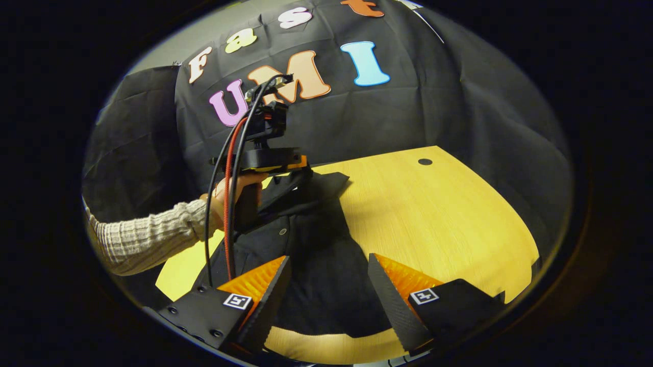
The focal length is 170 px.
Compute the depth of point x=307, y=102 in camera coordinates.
64.0 centimetres from the camera.
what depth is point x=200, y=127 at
Depth: 76.4 centimetres.
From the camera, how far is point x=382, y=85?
I'd estimate 53.0 centimetres.
